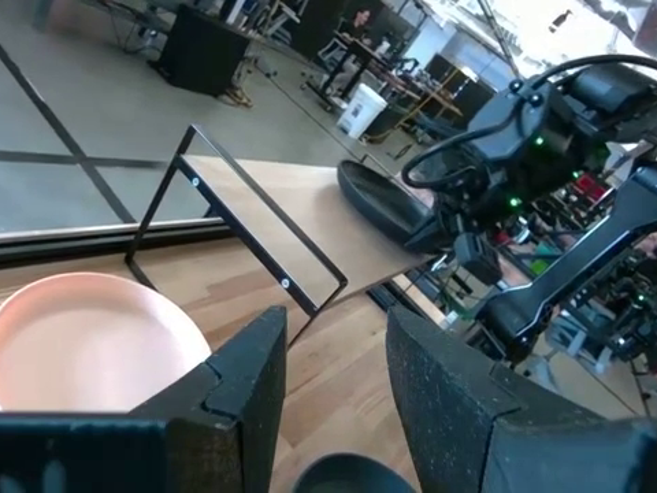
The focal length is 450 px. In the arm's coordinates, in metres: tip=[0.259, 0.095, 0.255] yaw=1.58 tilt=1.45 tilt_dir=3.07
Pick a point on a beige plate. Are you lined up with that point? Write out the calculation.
Beige plate: at (91, 343)
Going straight down, the gripper lands: below the picture
Offset right in the picture ≈ -0.061 m
Offset up in the picture ≈ 0.213 m
Picture right, in the arm's axes = (cos(yaw), sin(yaw)) = (cos(1.58), sin(1.58)) = (-0.009, 1.000)
Picture up, in the arm's axes = (-sin(yaw), cos(yaw)) = (-1.000, -0.009)
Move = offset right × picture right + offset up × picture up = -0.061 × (-0.009, 1.000) + 0.213 × (-1.000, -0.009) = (-0.212, -0.063) m
Target = tip + move = (0.259, 0.095) + (-0.212, -0.063) = (0.047, 0.032) m
Distance to move = √((-0.212)² + (-0.063)²) = 0.221 m
Lined up (within 0.02 m)? 0.221 ≥ 0.02, so no
